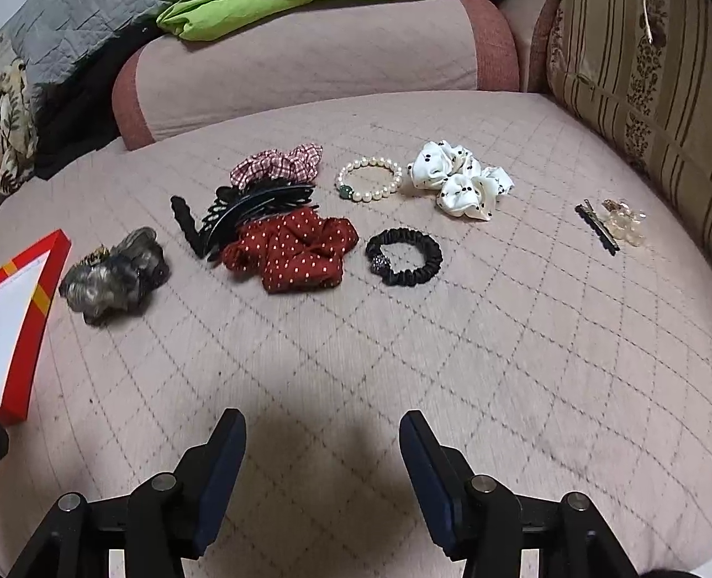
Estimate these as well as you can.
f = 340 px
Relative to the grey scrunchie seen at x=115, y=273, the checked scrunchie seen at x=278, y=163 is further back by 0.071 m.
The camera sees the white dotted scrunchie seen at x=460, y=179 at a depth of 0.263 m.
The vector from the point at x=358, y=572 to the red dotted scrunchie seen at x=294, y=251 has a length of 0.205 m.
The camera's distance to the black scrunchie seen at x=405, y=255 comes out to 0.254 m.
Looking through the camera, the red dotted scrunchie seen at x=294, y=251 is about 0.237 m away.
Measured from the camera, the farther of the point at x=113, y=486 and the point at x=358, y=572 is the point at x=113, y=486.
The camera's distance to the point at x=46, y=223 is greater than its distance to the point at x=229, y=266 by 0.162 m.
